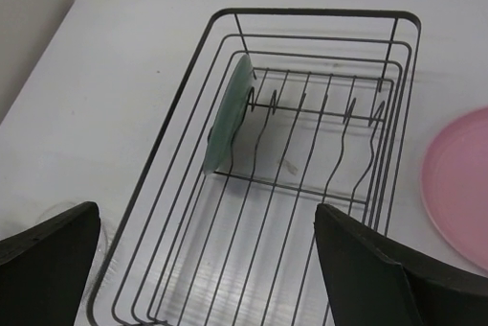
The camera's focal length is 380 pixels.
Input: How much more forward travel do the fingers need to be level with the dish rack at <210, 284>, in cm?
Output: That'd be 9.8 centimetres.
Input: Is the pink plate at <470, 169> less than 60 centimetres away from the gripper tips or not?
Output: yes
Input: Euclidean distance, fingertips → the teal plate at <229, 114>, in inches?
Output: Estimated at 10.1 inches.
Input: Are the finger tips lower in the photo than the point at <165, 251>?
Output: No.
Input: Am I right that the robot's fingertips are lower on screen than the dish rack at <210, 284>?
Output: No.
